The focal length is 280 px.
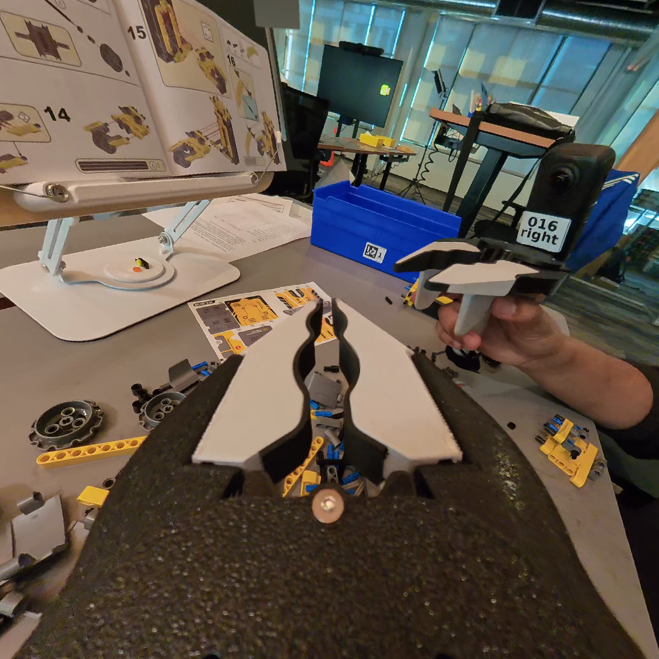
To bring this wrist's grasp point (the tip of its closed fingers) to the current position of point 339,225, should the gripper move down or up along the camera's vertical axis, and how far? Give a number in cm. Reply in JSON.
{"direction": "up", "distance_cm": 18.2}

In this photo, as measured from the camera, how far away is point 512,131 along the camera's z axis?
128.4 cm

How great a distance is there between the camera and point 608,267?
12.343ft

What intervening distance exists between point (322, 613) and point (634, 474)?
0.581 meters

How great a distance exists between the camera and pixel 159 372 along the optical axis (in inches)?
10.11

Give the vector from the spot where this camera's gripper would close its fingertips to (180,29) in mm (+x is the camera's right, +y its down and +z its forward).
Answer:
(-124, -234, 77)

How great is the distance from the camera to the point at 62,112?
18.2cm

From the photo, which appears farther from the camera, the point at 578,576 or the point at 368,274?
the point at 368,274

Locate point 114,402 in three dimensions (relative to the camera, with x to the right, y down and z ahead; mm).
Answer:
(-176, 59, 226)

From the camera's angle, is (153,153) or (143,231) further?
(143,231)

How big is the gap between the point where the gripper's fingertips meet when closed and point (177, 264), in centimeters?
33.5

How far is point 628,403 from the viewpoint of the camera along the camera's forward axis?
31.1 centimetres

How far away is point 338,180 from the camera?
308.3 centimetres

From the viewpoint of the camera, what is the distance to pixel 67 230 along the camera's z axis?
0.238 m

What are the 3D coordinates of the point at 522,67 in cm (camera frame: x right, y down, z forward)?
(347.4, -471.0, 497.6)

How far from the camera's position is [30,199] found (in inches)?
6.90

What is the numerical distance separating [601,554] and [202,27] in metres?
0.554

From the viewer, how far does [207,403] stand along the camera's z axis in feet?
0.254

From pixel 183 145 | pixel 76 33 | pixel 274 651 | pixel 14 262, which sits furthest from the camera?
pixel 14 262

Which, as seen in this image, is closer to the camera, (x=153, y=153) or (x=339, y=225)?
(x=153, y=153)

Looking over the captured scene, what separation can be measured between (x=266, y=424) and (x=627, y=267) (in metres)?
6.732

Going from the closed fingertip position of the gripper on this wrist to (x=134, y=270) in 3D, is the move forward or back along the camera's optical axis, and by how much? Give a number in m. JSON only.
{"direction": "forward", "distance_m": 0.192}

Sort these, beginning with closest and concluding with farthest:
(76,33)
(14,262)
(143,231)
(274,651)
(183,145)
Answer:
1. (274,651)
2. (76,33)
3. (183,145)
4. (14,262)
5. (143,231)

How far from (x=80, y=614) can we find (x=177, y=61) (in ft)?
1.114

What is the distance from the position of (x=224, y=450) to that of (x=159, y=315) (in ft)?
0.995

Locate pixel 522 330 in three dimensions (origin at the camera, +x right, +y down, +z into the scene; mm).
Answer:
(186, 0, 267)

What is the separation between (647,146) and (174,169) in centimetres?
299.5
